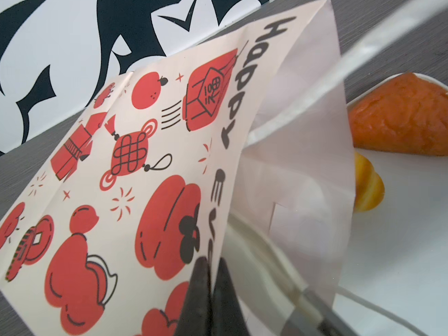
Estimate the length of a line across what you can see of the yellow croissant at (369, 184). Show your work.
Real span: about 4.3 cm
Edge pixels: (369, 161), (369, 209)
Apparent span = 209 - 161 = 48 px
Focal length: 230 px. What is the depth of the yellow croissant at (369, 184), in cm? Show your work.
Distance = focal length * real span / apparent span = 230 * 4.3 / 48 = 20.6 cm
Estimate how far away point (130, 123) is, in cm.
19.6
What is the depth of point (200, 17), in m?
0.444
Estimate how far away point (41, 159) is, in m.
0.400
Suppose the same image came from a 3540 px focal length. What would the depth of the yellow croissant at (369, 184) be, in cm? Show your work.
Distance = focal length * real span / apparent span = 3540 * 4.3 / 48 = 317.1 cm
